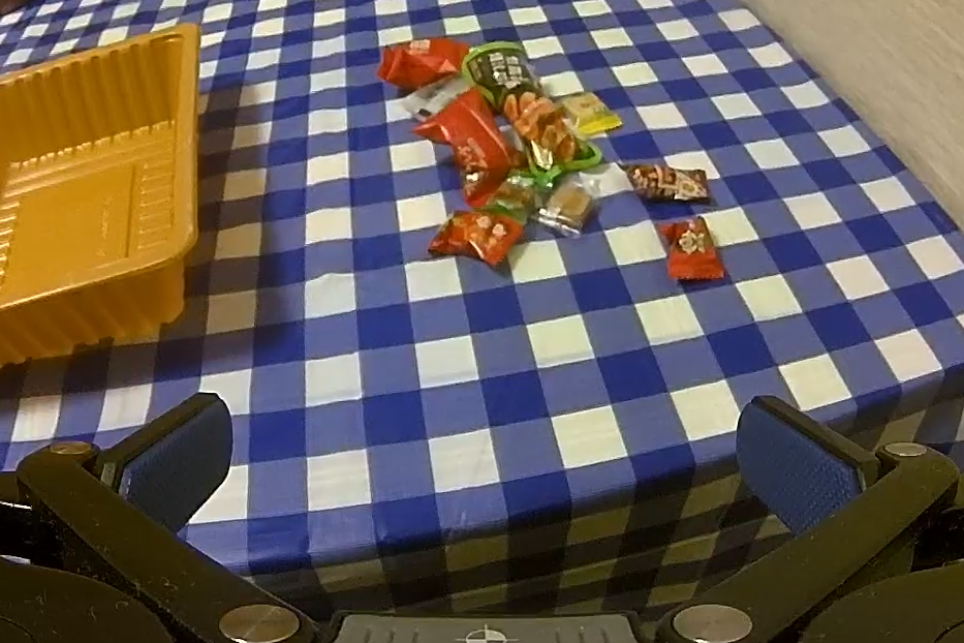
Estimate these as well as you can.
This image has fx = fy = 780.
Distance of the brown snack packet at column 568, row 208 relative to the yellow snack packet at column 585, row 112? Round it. Close to 4 in.
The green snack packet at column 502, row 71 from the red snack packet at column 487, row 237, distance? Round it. They're about 5 in apart.
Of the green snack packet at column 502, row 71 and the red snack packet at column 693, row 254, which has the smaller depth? The red snack packet is nearer.
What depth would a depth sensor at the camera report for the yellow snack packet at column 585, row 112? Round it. Looks like 19 in.
